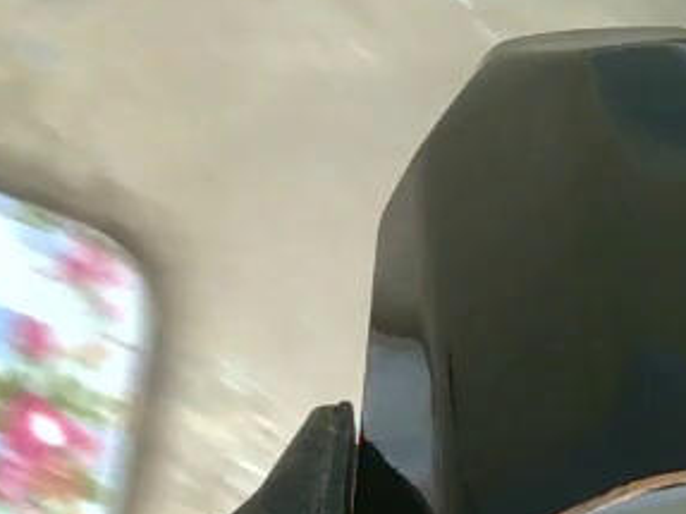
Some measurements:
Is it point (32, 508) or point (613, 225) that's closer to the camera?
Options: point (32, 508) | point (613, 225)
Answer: point (613, 225)
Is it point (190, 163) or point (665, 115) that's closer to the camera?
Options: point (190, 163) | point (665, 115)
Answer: point (665, 115)
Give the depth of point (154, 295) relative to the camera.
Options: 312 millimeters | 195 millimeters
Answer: 312 millimeters
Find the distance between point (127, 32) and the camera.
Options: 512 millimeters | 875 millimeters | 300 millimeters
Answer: 300 millimeters
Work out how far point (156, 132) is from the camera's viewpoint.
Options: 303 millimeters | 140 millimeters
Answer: 303 millimeters
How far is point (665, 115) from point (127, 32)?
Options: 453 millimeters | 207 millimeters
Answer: 207 millimeters
